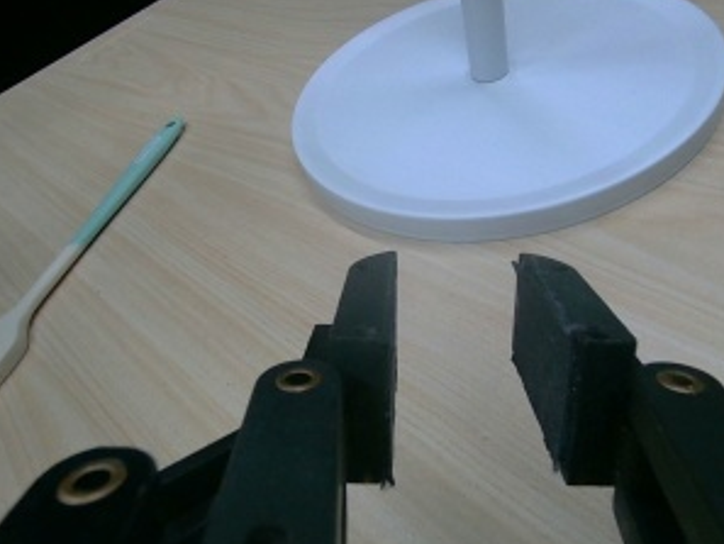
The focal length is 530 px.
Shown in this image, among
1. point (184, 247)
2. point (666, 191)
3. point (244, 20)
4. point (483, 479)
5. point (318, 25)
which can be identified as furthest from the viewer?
point (244, 20)

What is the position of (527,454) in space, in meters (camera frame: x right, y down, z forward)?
(0.047, 0.052, 0.147)

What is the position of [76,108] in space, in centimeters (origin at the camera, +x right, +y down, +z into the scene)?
(-21.0, -12.1, 40.9)

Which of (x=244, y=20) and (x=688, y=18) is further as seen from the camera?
(x=244, y=20)

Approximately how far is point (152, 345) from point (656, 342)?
187 mm

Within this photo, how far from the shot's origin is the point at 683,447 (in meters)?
0.054

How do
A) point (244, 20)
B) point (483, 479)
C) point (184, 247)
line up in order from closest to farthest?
point (483, 479), point (184, 247), point (244, 20)

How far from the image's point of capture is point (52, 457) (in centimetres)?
20.1

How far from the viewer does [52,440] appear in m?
0.206

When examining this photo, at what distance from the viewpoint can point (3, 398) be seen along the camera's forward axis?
228mm

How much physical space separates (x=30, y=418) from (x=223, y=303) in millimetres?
83

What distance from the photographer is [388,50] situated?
0.304 m

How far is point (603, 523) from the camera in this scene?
130mm

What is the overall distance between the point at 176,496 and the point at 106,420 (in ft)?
0.515

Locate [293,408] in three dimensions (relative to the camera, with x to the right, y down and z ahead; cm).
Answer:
(-0.8, 1.7, 6.6)

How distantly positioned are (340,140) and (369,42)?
94mm

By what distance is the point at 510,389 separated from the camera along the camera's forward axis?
161mm

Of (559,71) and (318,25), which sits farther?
(318,25)

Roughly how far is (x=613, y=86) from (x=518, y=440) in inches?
6.45

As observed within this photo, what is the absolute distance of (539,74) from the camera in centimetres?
24.6

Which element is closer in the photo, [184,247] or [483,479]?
[483,479]

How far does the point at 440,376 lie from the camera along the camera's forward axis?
0.172 m

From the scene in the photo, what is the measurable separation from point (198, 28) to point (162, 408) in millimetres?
364
